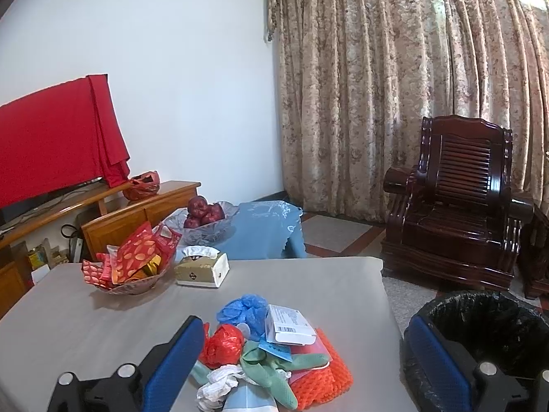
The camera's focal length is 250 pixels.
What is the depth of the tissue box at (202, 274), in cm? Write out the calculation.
True span: about 7.4 cm
Edges: (200, 255), (204, 287)
Span in the image = sqrt((204 - 200)^2 + (287 - 255)^2) = 32 px
Distance = focal length * true span / span in the image = 250 * 7.4 / 32 = 57.8 cm
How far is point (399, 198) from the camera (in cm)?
133.7
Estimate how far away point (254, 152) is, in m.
2.385
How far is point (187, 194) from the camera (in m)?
1.452
